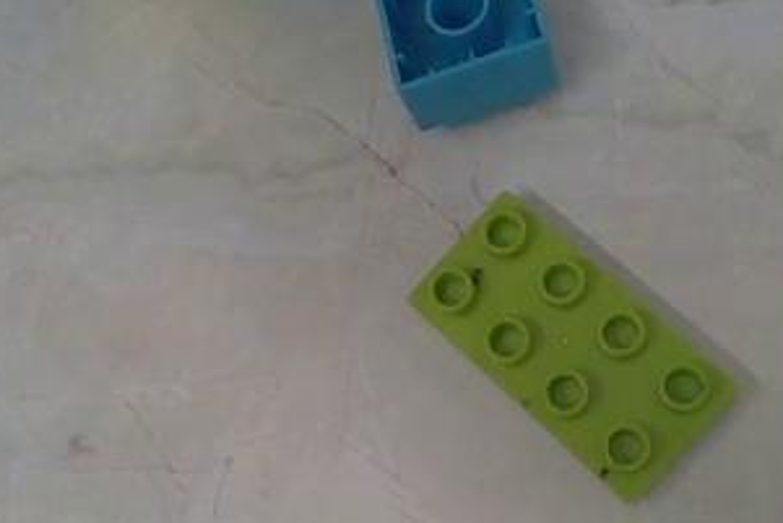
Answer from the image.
The gripper's maximum opening is 6.9 centimetres. Is the green brick at (542, 318) too wide to go between the fingers? Format: JSON

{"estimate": false}

The green brick at (542, 318) stays where it is. Does the blue brick at (466, 32) need to move up or down in the image to get there? Format: JSON

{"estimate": "down"}

which way must the green brick at (542, 318) travel sideways to end up centred in the photo? Format: JSON

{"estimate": "left"}

